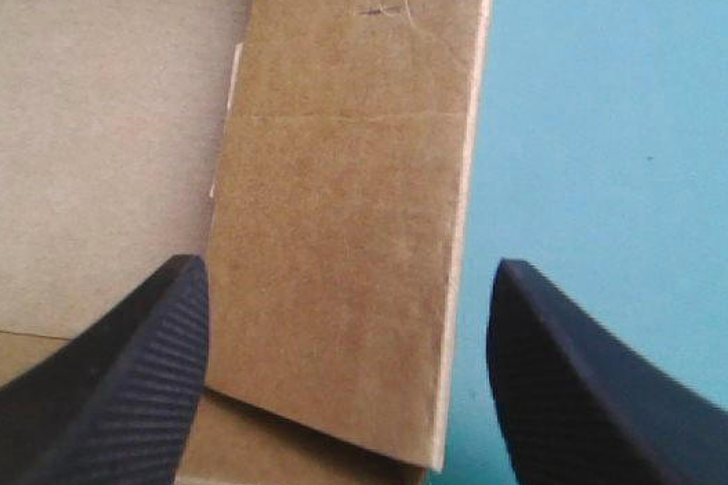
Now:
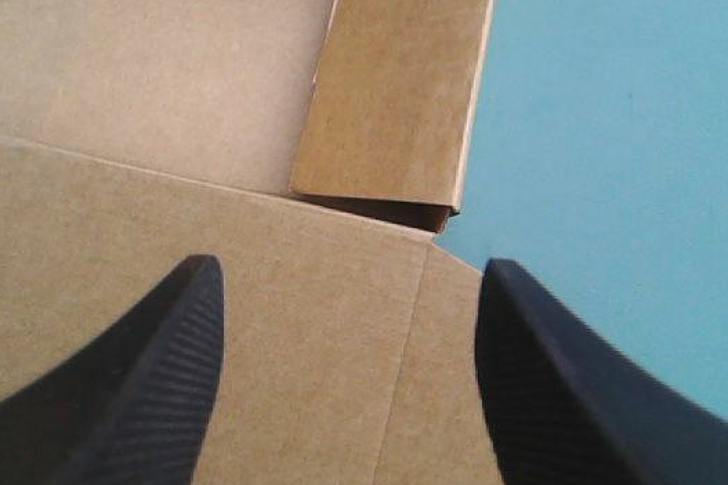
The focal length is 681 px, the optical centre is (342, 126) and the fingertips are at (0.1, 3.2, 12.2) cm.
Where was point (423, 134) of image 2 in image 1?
[376, 327]
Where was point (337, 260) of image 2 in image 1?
out of view
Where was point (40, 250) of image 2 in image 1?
out of view
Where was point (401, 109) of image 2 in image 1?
[340, 273]
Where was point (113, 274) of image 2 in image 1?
out of view
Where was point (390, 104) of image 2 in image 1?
[323, 260]
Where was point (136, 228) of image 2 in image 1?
out of view
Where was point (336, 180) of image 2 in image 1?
[249, 376]
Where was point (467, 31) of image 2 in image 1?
[437, 150]
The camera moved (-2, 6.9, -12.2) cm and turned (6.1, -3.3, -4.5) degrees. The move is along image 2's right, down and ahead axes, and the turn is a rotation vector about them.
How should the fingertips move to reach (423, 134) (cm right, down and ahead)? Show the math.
Match in image 1: (376, 327)
Lens distortion: small
Corrected for the turn = (376, 327) rotated by (-6.1, 3.3, 4.5) degrees = (398, 413)
Parallax in y = 413 - 134 = 279 px
Pixels from centre = 413 - 126 = 287 px
Depth = (focal length × move down - pixels from centre × move ahead) / parallax = (681 × 6.9 - 287 × (-12.2)) / 279 = (4698.9 - (-3501.4)) / 279 = 8200.3 / 279 = 29.4 cm
Right of the camera = (x - centre x) × depth / focal length = (423 - 342) × 29.4 / 681 = 3.5 cm
Down from the camera = (y - centre y) × depth / focal length = (134 - 126) × 29.4 / 681 = 0.3 cm
Offset = (right, down, depth) - fingertips = (3.5, 0.3, 29.4) - (0.1, 3.2, 12.2) = (3.4, -2.9, 17.2) cm
Would the fingertips close on that exact spot? no
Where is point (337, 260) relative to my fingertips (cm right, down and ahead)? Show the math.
Match in image 1: out of view, so can't triangulate
Depth ≈ 27.8 cm
Right of the camera = (x - centre x) × depth / focal length = (337 - 342) × 27.8 / 681 = -0.2 cm
Down from the camera = (y - centre y) × depth / focal length = (260 - 126) × 27.8 / 681 = 5.5 cm
Offset = (right, down, depth) - fingertips = (-0.2, 5.5, 27.8) - (0.1, 3.2, 12.2) = (-0.3, 2.3, 15.6) cm
Would the fingertips close on that exact spot? no
